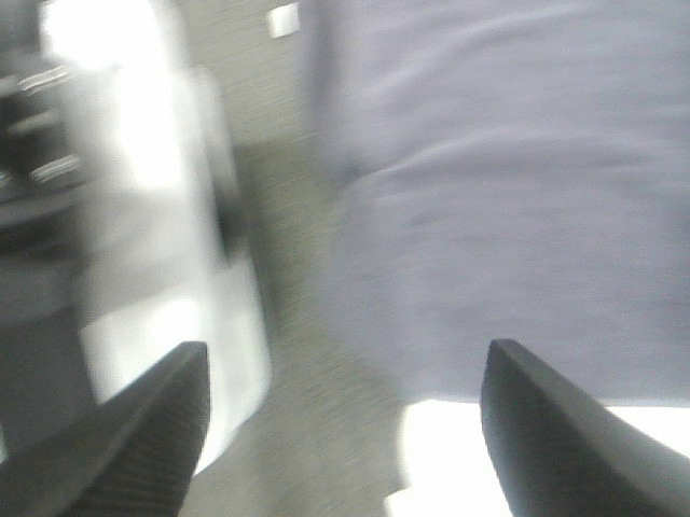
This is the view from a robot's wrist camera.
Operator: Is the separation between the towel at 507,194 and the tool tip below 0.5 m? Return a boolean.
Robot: True
